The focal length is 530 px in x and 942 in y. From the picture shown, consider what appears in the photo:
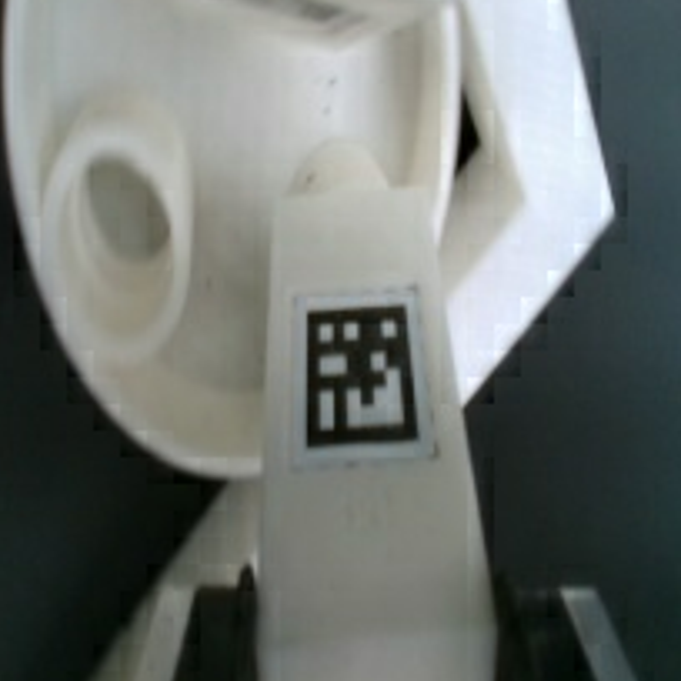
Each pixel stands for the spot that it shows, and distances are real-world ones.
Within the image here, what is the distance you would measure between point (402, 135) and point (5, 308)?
11.5 centimetres

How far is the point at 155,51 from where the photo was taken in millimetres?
136

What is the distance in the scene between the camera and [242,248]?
6.04 inches

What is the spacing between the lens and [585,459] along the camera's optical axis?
20.7 cm

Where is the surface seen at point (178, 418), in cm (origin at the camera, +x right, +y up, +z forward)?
(-4.6, -1.3, 15.0)

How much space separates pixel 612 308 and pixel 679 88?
0.046 m

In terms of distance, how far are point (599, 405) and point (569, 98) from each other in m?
0.091

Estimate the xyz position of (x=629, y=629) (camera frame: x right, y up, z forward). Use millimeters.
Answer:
(129, -73, 237)

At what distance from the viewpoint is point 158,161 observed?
0.446ft

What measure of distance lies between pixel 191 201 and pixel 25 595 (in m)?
0.095

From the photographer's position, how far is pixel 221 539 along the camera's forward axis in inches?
6.58

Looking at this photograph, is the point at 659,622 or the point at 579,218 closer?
the point at 579,218

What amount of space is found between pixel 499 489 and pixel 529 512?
16 millimetres

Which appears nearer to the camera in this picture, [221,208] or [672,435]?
[221,208]

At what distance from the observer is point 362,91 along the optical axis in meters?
0.147

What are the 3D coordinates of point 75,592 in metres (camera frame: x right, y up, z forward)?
(-0.087, -0.047, 0.174)

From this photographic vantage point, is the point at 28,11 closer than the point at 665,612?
Yes

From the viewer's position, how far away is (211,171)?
0.146 metres

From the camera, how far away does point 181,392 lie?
15.3 cm

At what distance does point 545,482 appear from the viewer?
0.205 m

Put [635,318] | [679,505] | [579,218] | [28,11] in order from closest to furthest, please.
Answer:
1. [28,11]
2. [579,218]
3. [635,318]
4. [679,505]

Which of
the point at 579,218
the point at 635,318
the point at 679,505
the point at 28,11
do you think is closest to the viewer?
the point at 28,11

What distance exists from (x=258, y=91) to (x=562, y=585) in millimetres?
169
